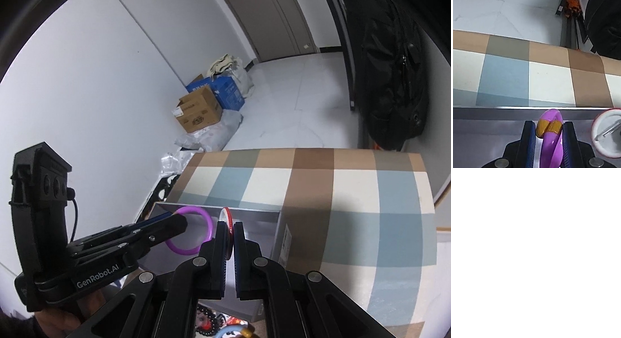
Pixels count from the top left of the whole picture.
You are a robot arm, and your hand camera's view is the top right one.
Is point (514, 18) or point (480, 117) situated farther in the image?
point (514, 18)

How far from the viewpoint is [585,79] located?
272 mm

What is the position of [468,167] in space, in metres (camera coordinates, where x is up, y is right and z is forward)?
(-0.082, -0.068, 0.161)

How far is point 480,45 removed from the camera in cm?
25.5

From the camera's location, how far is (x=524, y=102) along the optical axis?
22.4 centimetres

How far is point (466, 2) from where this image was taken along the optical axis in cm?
95.7

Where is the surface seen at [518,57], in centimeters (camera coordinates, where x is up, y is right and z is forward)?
(3.7, -2.6, 26.2)

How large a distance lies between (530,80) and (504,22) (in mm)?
779

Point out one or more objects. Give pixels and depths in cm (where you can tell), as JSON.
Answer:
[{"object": "checkered tablecloth", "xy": [505, 73], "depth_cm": 24.1}, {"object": "badge", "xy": [611, 133], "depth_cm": 15.3}, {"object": "purple bangle", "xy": [549, 160]}]

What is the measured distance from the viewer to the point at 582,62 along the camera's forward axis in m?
0.291

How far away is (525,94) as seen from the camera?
0.231 metres

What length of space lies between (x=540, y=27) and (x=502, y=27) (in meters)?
0.209

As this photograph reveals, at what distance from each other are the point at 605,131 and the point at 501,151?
104 mm

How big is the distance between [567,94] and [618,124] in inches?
4.02

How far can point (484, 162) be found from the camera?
0.552 feet

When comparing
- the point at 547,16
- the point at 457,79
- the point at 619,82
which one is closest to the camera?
the point at 457,79

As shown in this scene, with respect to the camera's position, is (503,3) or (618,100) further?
(503,3)

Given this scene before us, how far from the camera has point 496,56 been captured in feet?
0.827
